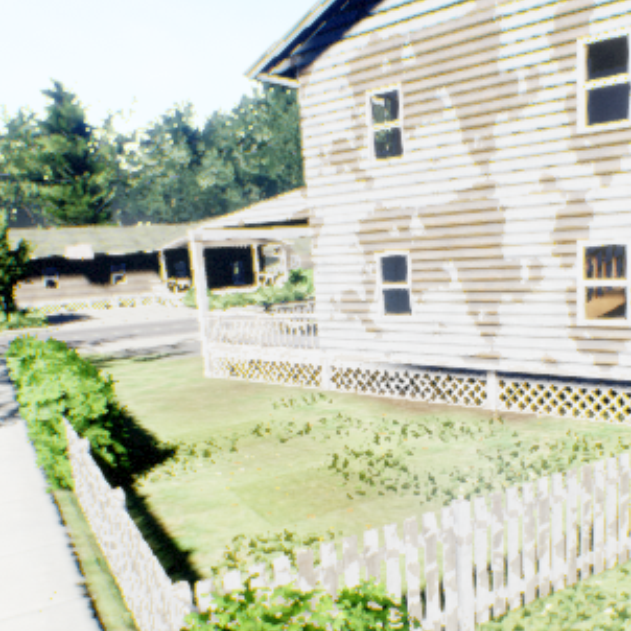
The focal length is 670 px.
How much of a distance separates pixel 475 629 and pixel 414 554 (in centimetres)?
114

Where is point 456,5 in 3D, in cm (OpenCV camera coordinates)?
(287, -606, 1374)

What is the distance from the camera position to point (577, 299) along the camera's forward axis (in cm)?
1243

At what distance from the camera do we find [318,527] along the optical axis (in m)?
8.65

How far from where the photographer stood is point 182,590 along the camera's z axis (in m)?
4.65

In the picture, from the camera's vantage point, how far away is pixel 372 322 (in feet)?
53.1

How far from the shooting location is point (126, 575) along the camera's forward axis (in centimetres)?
680

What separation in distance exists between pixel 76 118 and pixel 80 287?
19.2 m

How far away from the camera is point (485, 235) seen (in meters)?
13.7

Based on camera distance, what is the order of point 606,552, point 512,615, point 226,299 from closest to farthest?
point 512,615 < point 606,552 < point 226,299

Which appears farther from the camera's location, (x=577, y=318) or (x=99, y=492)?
(x=577, y=318)

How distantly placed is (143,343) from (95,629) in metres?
25.2

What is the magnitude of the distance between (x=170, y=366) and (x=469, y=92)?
14.5 meters

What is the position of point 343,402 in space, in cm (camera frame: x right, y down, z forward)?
(74, 215, 1607)

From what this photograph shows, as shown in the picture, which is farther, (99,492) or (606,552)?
(99,492)

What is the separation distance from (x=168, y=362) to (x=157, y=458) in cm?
1275

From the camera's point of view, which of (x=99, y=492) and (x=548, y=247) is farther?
(x=548, y=247)

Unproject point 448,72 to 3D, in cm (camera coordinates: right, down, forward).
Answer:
(278, -488, 1402)

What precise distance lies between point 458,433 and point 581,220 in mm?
4630

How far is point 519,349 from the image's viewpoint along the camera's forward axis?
1343 centimetres

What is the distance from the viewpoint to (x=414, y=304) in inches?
600

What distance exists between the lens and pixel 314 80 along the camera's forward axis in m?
16.7

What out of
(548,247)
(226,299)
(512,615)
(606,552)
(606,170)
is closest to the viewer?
(512,615)
